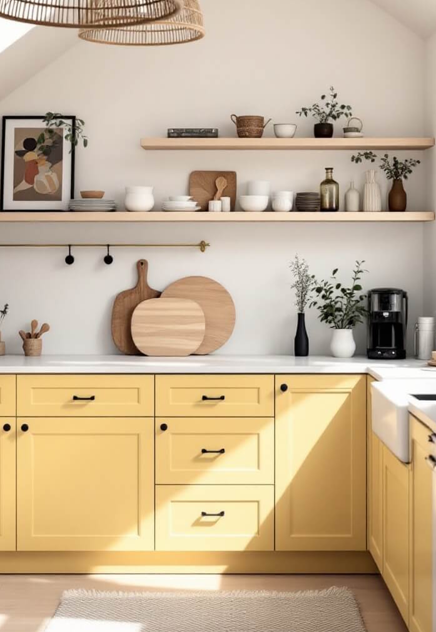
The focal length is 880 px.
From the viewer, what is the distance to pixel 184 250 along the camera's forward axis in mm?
4417

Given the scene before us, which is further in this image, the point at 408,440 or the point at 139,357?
the point at 139,357

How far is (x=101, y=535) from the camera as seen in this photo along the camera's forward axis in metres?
3.84

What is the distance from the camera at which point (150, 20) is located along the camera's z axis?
204 cm

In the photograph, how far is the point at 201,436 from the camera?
3843 millimetres

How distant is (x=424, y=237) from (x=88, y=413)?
188 centimetres

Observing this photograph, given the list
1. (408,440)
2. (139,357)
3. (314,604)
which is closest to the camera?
(408,440)

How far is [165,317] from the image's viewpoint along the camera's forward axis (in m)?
4.33

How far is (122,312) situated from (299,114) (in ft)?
4.36

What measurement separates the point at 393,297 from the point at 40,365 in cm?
164

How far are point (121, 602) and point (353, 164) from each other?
91.8 inches

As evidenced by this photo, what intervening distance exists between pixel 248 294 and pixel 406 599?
6.00 feet

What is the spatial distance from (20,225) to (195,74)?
3.82 ft

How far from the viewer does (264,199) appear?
4.20 meters

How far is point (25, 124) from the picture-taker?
4367 millimetres

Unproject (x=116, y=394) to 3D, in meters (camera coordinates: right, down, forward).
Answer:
(-0.44, 0.34, 3.83)

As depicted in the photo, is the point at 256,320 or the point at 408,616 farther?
the point at 256,320

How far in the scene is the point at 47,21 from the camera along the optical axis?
2025 mm

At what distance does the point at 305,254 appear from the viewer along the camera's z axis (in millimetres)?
4415

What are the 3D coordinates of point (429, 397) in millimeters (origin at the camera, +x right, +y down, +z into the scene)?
(744, 287, 3130)

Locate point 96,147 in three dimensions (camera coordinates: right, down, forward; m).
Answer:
(-0.61, -0.85, 4.39)

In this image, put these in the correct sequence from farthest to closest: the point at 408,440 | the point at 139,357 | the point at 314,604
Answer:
the point at 139,357
the point at 314,604
the point at 408,440
